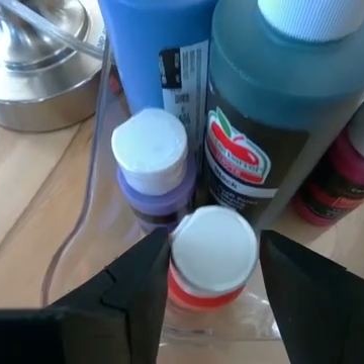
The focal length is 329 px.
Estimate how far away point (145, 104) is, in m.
0.138
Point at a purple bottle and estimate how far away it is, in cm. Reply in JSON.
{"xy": [154, 172], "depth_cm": 11.4}
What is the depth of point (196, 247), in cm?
10.5
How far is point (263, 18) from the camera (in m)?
0.081
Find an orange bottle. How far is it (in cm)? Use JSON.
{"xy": [208, 265], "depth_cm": 10.2}
